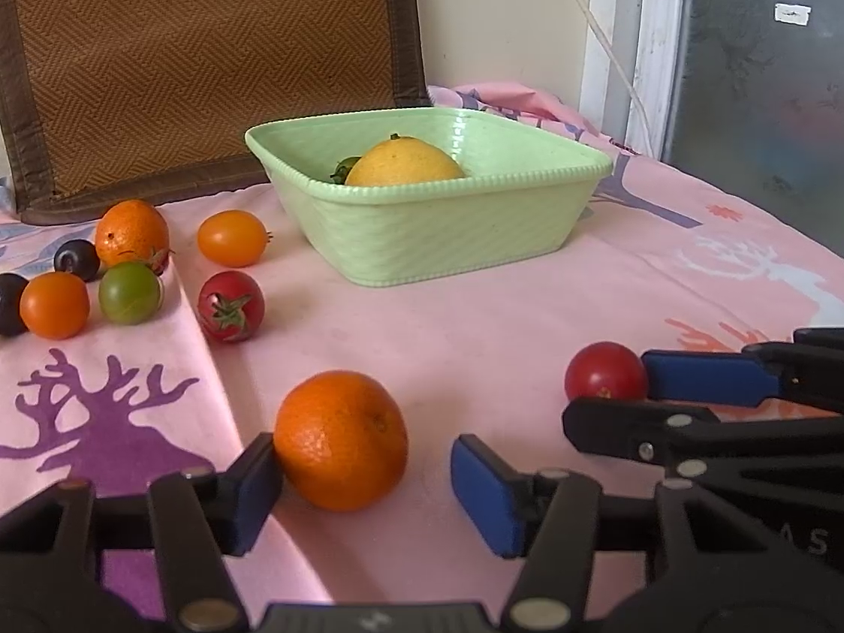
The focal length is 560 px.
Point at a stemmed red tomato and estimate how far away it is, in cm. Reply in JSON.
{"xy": [230, 305], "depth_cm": 20.8}
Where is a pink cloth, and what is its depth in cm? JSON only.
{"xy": [435, 342], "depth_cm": 22.5}
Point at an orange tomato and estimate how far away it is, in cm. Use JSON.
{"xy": [55, 305], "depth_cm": 21.2}
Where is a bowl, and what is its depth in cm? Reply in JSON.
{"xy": [439, 236], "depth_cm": 24.9}
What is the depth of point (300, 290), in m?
0.259
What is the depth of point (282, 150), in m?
0.353
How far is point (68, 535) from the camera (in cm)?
7.1
